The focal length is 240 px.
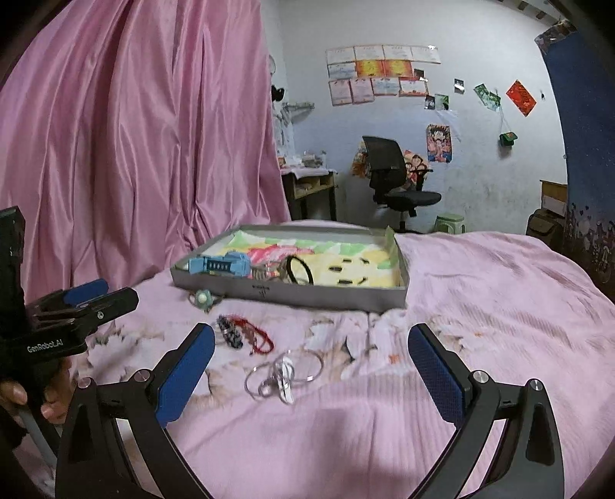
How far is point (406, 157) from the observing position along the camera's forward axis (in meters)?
1.909

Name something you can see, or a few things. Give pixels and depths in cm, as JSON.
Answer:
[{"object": "green charm", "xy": [202, 298], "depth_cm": 27.2}, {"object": "blue watch", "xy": [219, 265], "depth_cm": 32.2}, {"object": "tray", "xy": [307, 298], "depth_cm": 28.4}]

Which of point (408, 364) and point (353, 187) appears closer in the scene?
point (408, 364)

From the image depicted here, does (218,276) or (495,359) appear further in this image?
(218,276)

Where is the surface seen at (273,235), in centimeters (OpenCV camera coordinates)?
(-8.3, -5.3, 53.5)

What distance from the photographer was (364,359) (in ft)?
0.644

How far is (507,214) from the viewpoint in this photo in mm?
1727

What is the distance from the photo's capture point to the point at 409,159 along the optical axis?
1.904 meters

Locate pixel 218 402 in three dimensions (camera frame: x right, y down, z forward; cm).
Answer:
(-6.8, 10.8, 14.4)

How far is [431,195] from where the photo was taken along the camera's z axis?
5.343 ft

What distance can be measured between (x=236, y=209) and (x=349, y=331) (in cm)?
94.1

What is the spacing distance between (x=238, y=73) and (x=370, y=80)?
135.7 cm

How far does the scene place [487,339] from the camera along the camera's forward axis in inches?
7.55

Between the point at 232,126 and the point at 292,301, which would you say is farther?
the point at 232,126

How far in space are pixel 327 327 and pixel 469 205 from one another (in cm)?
229.3

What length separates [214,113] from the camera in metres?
0.927

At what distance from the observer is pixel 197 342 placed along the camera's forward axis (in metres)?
0.087

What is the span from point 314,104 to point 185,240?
1.877m
